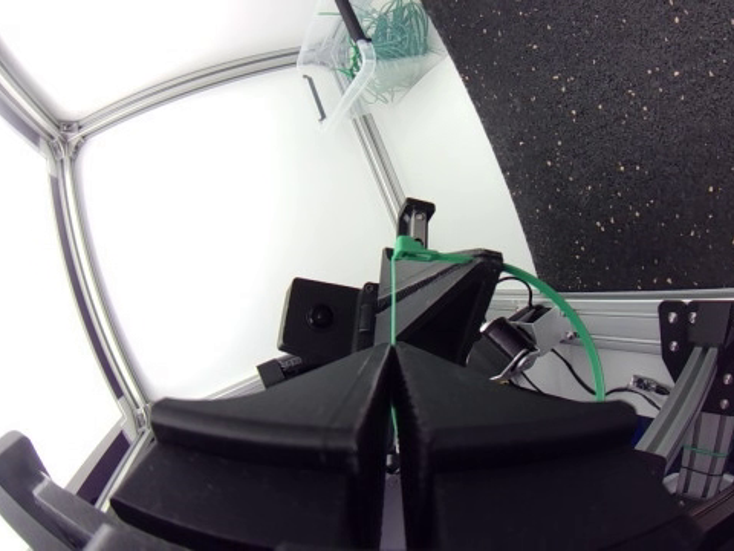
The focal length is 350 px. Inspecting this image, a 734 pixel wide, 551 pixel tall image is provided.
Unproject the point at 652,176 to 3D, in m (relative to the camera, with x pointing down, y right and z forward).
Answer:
(-0.105, 0.310, 0.274)

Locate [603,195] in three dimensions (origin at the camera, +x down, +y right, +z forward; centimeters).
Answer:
(-9.7, 28.8, 34.7)

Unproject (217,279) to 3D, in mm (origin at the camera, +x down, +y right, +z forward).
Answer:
(11, -332, 725)

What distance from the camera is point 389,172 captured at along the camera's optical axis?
32.08 inches

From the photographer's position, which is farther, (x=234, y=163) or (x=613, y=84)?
(x=234, y=163)

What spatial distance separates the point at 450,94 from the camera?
1.745 feet

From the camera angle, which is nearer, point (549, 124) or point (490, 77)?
point (549, 124)

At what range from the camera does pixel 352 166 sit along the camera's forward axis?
0.831 m

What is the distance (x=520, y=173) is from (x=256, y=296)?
1.941ft

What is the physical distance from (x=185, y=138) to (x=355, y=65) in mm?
424

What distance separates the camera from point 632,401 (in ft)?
1.335

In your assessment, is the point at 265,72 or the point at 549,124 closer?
the point at 549,124

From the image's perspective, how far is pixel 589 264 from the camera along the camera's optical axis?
0.408m

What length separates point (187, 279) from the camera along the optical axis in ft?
2.299

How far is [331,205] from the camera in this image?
81.3 centimetres

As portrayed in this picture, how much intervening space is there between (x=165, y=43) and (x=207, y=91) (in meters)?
0.199

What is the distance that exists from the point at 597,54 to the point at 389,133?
1.806ft

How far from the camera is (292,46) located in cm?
73.7

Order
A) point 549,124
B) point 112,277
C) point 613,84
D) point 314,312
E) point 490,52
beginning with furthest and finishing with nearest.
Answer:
point 112,277
point 490,52
point 549,124
point 613,84
point 314,312

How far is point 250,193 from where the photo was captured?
74.8cm

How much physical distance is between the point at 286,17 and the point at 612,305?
2.730 feet

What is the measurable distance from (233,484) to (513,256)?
0.595 m

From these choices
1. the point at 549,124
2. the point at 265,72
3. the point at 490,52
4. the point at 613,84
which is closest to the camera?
the point at 613,84
